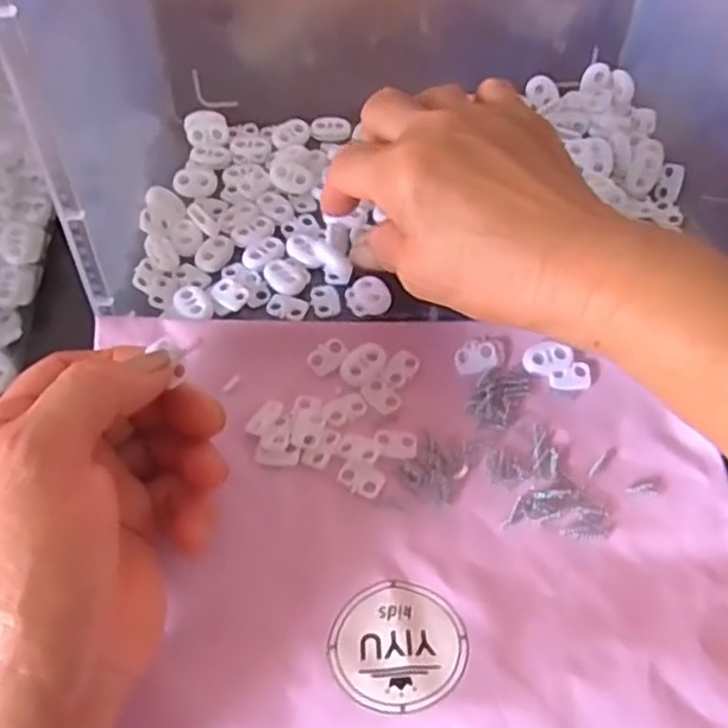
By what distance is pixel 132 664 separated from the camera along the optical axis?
0.743 ft

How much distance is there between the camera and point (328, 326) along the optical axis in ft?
1.111

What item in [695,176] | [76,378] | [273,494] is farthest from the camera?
[695,176]

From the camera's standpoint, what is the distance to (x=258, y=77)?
0.403 meters

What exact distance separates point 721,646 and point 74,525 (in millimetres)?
217

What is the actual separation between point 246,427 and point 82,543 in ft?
0.349

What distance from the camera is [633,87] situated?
406 mm

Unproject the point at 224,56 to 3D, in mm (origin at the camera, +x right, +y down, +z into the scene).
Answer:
(-73, -162, 395)

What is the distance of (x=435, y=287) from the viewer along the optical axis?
28.3 centimetres

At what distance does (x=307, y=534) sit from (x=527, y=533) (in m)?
0.086

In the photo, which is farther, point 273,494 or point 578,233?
point 273,494

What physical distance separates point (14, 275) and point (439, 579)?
0.234 m

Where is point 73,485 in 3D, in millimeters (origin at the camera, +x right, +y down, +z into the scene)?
(-85, 36, 219)

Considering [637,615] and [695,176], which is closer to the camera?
[637,615]

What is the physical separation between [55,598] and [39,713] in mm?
30

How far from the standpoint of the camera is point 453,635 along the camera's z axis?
0.864ft

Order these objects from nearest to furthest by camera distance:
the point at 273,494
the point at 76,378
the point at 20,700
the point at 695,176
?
the point at 20,700, the point at 76,378, the point at 273,494, the point at 695,176

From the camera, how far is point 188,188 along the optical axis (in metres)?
0.384

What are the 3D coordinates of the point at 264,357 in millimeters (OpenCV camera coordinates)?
(-44, -3, 333)

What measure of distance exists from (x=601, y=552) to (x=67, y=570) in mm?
190

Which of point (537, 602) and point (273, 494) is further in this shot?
point (273, 494)

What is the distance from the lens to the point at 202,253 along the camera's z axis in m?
0.356

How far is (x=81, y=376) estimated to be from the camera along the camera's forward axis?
0.784ft
